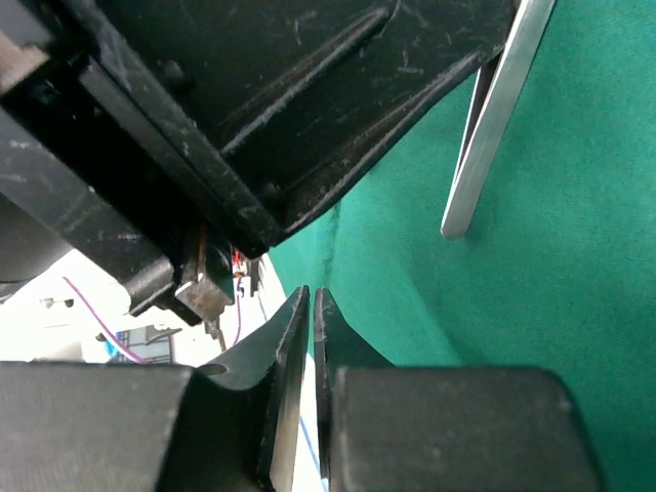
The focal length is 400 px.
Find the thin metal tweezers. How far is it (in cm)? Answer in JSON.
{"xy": [499, 79], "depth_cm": 10.4}
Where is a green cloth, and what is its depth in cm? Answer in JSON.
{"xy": [547, 286], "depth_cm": 10.5}
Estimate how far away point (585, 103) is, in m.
0.091
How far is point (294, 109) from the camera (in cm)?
8.8
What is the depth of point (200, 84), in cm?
8.1
